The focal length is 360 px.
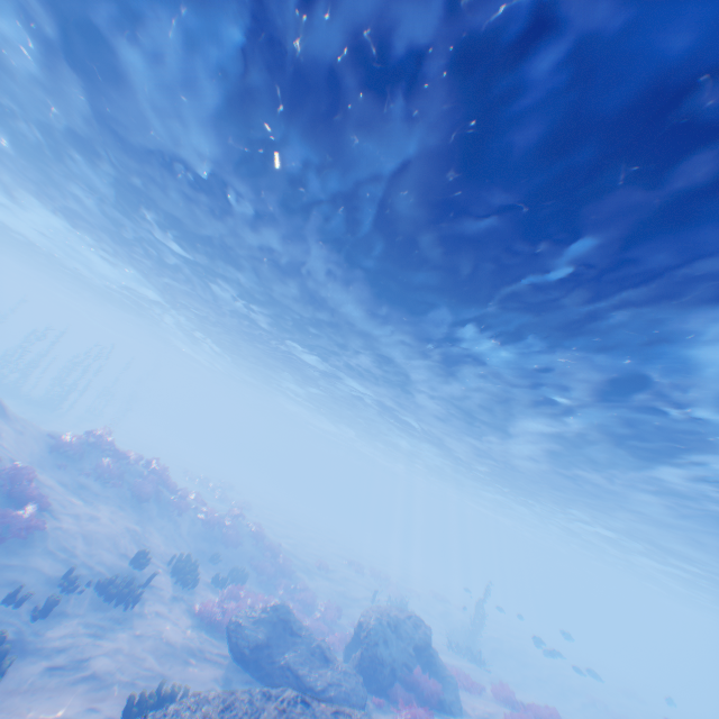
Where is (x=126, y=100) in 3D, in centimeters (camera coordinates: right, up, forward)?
(-635, 705, 979)

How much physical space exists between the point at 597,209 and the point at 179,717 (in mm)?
10233

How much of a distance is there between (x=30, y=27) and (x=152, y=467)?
18.7m

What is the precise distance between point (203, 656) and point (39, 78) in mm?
18380

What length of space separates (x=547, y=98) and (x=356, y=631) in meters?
19.0

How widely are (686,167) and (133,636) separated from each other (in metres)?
17.3

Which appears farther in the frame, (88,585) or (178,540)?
(178,540)

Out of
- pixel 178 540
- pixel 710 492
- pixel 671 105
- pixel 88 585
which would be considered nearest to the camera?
pixel 671 105

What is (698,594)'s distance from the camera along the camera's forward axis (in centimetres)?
4147

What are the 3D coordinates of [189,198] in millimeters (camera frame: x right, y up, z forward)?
(-6125, 5802, 12938)

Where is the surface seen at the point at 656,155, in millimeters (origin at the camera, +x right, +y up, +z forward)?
(4556, 3126, 5512)

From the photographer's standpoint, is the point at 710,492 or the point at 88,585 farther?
the point at 710,492

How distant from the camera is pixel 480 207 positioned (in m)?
7.77

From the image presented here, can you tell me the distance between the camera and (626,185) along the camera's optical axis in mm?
6090

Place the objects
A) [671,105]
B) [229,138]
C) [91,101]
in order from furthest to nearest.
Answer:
[91,101], [229,138], [671,105]

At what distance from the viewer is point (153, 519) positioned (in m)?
18.6

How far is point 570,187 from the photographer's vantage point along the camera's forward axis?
6.52 metres

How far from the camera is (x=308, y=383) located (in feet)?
109

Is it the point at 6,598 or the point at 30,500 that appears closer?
the point at 6,598

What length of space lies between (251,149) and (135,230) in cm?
1237

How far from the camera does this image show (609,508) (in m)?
25.1

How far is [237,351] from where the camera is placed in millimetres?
34500

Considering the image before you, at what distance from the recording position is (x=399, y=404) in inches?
1005
